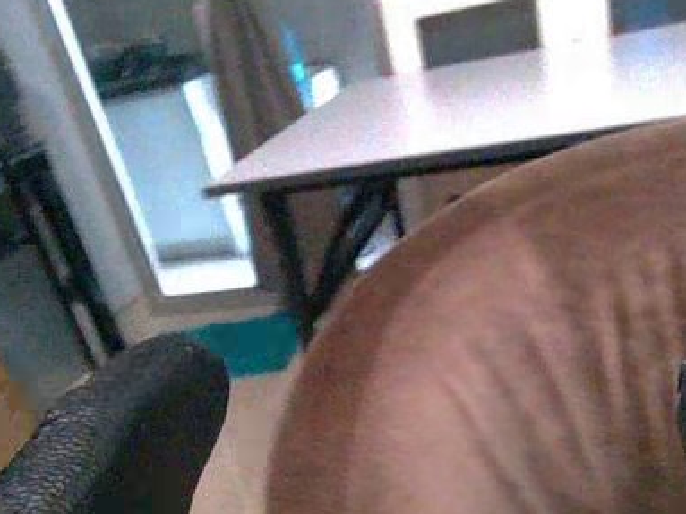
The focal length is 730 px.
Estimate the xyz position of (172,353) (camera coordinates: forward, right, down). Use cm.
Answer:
(9.3, -2.1, 1.2)

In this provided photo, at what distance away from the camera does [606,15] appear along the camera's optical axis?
1.317 m

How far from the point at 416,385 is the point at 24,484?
52.8 cm

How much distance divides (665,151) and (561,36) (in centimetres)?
75.2

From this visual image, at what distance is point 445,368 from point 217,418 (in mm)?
509

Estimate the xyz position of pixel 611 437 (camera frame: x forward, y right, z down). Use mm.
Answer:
(633, 244, 164)

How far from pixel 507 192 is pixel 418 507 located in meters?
0.315

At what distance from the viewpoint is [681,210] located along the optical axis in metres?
0.642

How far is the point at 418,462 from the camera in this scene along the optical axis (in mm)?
552

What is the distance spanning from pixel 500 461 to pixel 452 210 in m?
0.248

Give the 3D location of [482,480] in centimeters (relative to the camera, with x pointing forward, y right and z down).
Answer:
(58.2, 11.6, 18.5)

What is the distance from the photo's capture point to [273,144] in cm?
110.8

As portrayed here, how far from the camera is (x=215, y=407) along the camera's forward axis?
9.9cm

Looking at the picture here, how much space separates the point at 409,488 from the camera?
0.542 m

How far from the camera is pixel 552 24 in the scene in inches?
53.20

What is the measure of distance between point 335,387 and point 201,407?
19.54 inches

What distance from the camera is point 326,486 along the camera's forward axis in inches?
20.99

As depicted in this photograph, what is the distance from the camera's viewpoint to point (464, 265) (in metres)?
0.645
